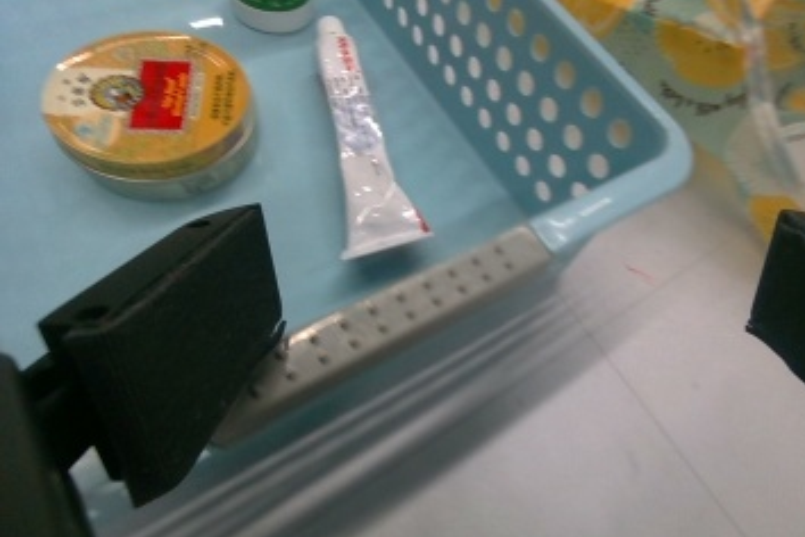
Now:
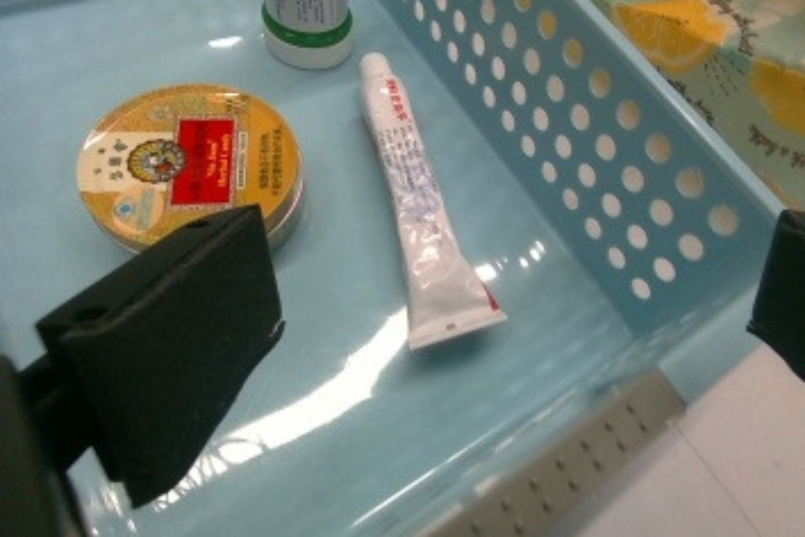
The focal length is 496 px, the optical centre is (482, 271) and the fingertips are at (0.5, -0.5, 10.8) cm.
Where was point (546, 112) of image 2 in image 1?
[478, 60]
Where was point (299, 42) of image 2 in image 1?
[262, 5]
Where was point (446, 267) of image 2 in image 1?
[383, 194]
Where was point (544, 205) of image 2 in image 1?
[483, 151]
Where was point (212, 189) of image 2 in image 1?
[166, 118]
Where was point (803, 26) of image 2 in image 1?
out of view
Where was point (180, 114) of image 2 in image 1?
[142, 56]
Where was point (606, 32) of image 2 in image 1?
out of view
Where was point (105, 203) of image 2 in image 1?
[66, 125]
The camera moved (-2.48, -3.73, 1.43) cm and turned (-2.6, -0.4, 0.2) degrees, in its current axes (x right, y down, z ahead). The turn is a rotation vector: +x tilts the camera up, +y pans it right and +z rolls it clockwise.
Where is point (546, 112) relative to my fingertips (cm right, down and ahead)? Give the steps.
Match in image 1: (478, 60)
Lens distortion: small
With the camera's turn undone = (478, 60) rotated by (2.6, 0.4, -0.2) degrees = (481, 33)
Parallax in y = 33 - 112 = -79 px
Pixels from centre = 33 - 271 = -238 px
Depth = (focal length * move down - pixels from centre * move ahead) / parallax = (496 * (-3.73) - (-238) * 1.43) / (-79) = (-1850.08 - (-340.34)) / (-79) = -1509.74 / (-79) = 19.1 cm
Right of the camera = (x - centre x) * depth / focal length = (546 - 482) * 19.1 / 496 = 2.5 cm
Down from the camera = (y - centre y) * depth / focal length = (112 - 271) * 19.1 / 496 = -6.1 cm
From the fingertips = (right, down, depth) - fingertips = (2.5, -6.1, 19.1) - (0.5, -0.5, 10.8) = (2.0, -5.6, 8.3) cm
Between the fingers? no
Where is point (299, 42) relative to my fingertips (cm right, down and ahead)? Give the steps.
Match in image 1: (262, 5)
Lens distortion: small
With the camera's turn undone = (262, 5) rotated by (2.6, 0.4, -0.2) degrees = (260, -23)
Parallax in y = -23 - 42 = -65 px
Pixels from centre = -23 - 271 = -294 px
Depth = (focal length * move down - pixels from centre * move ahead) / parallax = (496 * (-3.73) - (-294) * 1.43) / (-65) = (-1850.08 - (-420.42)) / (-65) = -1429.66 / (-65) = 22.0 cm
Right of the camera: about -8.2 cm
Down from the camera: about -10.3 cm
From the fingertips = (right, down, depth) - fingertips = (-8.2, -10.3, 22.0) - (0.5, -0.5, 10.8) = (-8.7, -9.8, 11.2) cm
Between the fingers? no
